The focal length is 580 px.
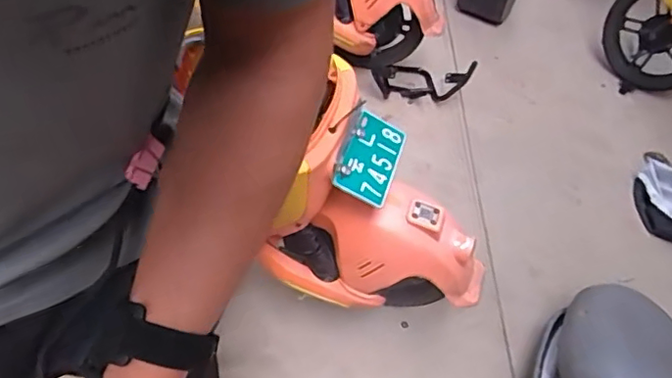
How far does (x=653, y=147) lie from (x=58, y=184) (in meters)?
1.913

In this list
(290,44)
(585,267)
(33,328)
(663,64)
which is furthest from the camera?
(663,64)

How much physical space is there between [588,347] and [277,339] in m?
0.634

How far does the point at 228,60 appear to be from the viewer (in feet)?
0.983

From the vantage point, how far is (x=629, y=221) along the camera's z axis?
1.639m

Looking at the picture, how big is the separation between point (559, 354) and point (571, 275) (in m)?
0.456

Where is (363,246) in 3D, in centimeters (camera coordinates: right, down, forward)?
(5.1, 10.7, 106.6)

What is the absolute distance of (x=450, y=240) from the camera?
3.534 ft

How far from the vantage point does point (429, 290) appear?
1227 millimetres

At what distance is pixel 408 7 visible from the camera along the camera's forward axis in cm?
189.3

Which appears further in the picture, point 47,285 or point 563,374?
point 563,374

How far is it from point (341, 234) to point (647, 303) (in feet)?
2.122

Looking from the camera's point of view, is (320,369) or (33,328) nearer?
(33,328)

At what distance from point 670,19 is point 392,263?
153.9 cm

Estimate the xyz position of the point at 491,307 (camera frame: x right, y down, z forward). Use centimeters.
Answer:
(37.8, 29.1, 140.3)

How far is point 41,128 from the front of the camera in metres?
0.252

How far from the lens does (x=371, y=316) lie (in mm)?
1336

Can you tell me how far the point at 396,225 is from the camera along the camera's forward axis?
104.9 centimetres

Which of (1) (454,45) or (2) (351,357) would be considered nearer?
(2) (351,357)

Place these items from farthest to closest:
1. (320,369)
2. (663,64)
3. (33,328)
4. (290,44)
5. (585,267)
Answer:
(663,64) > (585,267) > (320,369) > (33,328) > (290,44)

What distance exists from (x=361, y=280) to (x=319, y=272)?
86 mm

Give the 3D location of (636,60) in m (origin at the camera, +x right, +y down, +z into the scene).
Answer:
(1.074, -0.458, 2.109)

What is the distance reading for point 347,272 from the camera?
1102 mm
